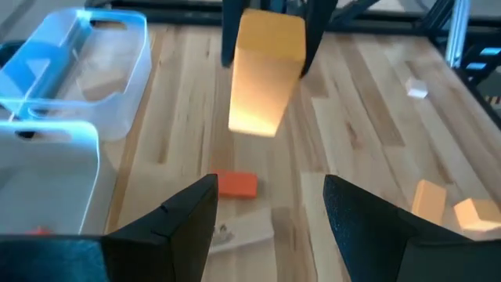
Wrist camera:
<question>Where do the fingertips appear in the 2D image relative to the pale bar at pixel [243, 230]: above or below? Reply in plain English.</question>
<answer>In the 2D image, the fingertips are above the pale bar at pixel [243, 230].</answer>
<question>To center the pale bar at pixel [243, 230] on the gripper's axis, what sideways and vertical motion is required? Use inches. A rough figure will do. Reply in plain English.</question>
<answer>Shift 1 inch left and 5 inches down.</answer>
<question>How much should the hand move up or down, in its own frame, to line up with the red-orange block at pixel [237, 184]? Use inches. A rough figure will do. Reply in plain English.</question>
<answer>Go 4 inches down.</answer>
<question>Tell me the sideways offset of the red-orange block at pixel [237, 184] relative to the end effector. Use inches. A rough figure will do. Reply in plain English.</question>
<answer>1 inch to the left.</answer>
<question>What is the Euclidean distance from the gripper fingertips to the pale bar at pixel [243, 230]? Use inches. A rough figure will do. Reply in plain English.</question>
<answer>It's 8 inches.</answer>
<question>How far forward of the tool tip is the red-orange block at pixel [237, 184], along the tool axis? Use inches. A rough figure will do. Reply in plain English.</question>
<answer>Still 7 inches.</answer>
